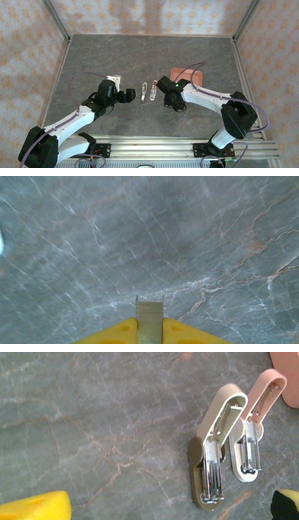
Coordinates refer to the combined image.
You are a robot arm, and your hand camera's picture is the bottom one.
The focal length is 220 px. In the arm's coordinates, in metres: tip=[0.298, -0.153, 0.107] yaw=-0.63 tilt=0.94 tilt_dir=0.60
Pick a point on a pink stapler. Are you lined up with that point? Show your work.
Pink stapler: pixel (253, 436)
Going straight down, the gripper lands at: (120, 508)
Gap right in the image ≈ 0.128 m
Gap up in the image ≈ 0.070 m
Image right, in the arm's axes = (cos(yaw), sin(yaw)) = (cos(-0.63), sin(-0.63)) = (0.808, -0.589)
Image up, in the arm's axes = (-sin(yaw), cos(yaw)) = (0.589, 0.808)
Move = gap right * image right + gap up * image up = 0.128 * (0.808, -0.589) + 0.070 * (0.589, 0.808) = (0.145, -0.019) m
Target = tip + move = (0.298, -0.153) + (0.145, -0.019) = (0.443, -0.172) m
Length of the move = sqrt(0.145^2 + (-0.019)^2) = 0.146 m
Lined up (within 0.02 m)? 0.146 >= 0.02, so no
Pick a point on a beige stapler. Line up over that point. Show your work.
Beige stapler: pixel (214, 453)
Going straight down, the gripper lands at: (120, 508)
Gap right in the image ≈ 0.077 m
Gap up in the image ≈ 0.047 m
Image right, in the arm's axes = (cos(yaw), sin(yaw)) = (cos(-0.63), sin(-0.63)) = (0.808, -0.589)
Image up, in the arm's axes = (-sin(yaw), cos(yaw)) = (0.589, 0.808)
Move = gap right * image right + gap up * image up = 0.077 * (0.808, -0.589) + 0.047 * (0.589, 0.808) = (0.090, -0.007) m
Target = tip + move = (0.298, -0.153) + (0.090, -0.007) = (0.388, -0.160) m
Length of the move = sqrt(0.090^2 + (-0.007)^2) = 0.090 m
Lined up before moving (within 0.02 m)? 0.090 >= 0.02, so no
